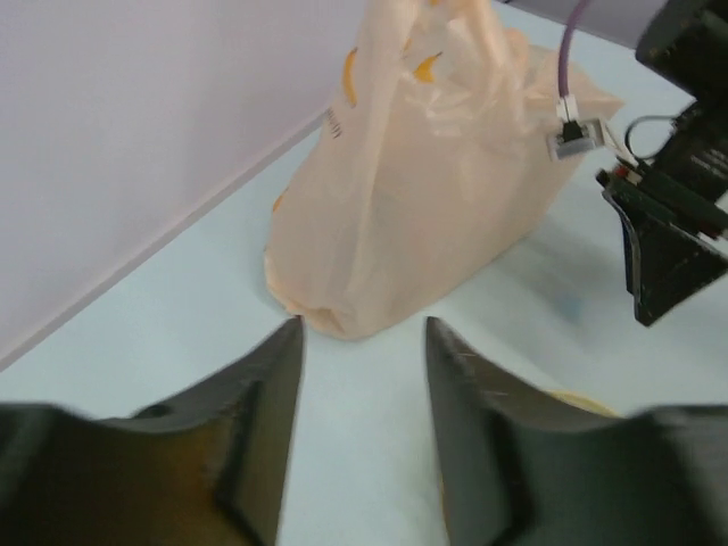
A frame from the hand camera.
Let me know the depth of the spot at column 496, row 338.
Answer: 49.9 cm
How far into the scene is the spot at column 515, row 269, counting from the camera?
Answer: 53.9 cm
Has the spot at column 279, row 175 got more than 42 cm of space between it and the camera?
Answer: yes
